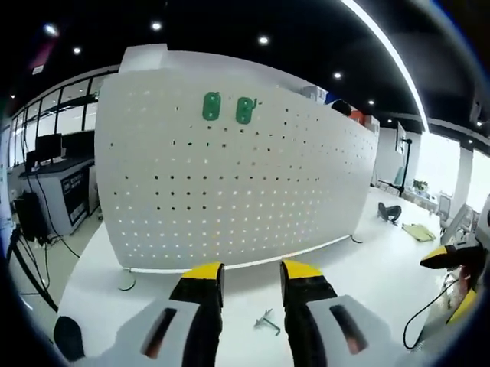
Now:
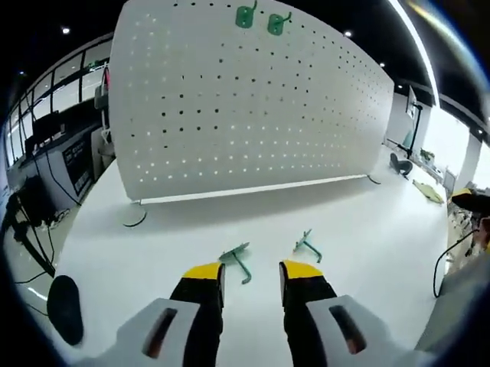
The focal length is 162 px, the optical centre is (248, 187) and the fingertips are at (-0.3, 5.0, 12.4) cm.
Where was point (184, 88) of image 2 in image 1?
[160, 169]
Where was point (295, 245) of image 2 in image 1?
[256, 322]
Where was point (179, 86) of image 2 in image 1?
[156, 166]
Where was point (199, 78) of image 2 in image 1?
[172, 161]
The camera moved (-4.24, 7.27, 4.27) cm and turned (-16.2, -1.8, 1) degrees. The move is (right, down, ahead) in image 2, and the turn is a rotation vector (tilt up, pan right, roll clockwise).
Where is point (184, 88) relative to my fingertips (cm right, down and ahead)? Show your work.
In image 1: (160, 169)
Lens distortion: too large to triangulate
Depth ≈ 17.8 cm
Right of the camera ≈ -8.8 cm
Down from the camera ≈ -13.5 cm
From the fingertips = (right, down, depth) - fingertips = (-8.8, -13.5, 17.8) - (-0.3, 5.0, 12.4) = (-8.5, -18.5, 5.4) cm
Between the fingers? no
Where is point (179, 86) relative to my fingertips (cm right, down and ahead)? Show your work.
In image 1: (156, 166)
Lens distortion: too large to triangulate
Depth ≈ 17.3 cm
Right of the camera ≈ -9.4 cm
Down from the camera ≈ -13.7 cm
From the fingertips = (right, down, depth) - fingertips = (-9.4, -13.7, 17.3) - (-0.3, 5.0, 12.4) = (-9.1, -18.7, 4.9) cm
Between the fingers? no
